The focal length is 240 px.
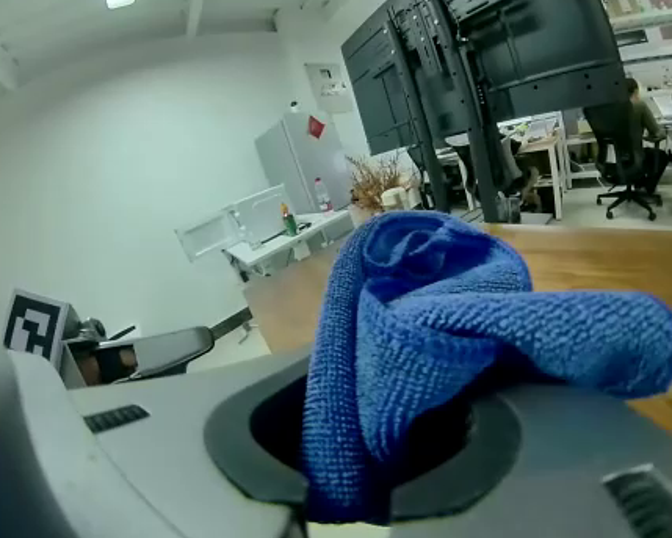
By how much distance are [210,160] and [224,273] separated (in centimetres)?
101.2

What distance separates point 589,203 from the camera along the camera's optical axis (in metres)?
1.501

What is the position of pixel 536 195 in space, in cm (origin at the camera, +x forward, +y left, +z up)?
(181.2, -202.5, 68.4)

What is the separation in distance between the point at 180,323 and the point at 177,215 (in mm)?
958

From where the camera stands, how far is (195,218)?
1.921 m

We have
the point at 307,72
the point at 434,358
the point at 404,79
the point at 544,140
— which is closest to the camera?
the point at 434,358

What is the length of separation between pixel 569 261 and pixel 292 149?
5.806 feet

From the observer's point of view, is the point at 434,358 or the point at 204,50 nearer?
the point at 434,358

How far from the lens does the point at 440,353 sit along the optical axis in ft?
0.207

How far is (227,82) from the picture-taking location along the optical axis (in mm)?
1727

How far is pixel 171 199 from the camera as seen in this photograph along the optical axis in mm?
1791

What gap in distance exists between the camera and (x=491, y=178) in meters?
0.621

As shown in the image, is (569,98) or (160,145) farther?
(160,145)

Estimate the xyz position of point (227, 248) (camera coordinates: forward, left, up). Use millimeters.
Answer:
(1602, 747, 124)

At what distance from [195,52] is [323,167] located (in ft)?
5.574

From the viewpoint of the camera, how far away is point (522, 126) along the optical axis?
1.760m

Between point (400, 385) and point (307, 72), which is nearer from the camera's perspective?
point (400, 385)

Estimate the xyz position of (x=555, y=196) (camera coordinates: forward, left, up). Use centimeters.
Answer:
(152.2, -195.8, 57.8)

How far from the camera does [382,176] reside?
648mm

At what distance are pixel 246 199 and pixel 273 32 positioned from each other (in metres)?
2.139

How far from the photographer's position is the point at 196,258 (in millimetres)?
1542

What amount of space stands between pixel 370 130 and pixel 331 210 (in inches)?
19.81

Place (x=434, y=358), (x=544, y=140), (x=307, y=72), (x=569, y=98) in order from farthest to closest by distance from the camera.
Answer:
(x=307, y=72) > (x=544, y=140) > (x=569, y=98) > (x=434, y=358)
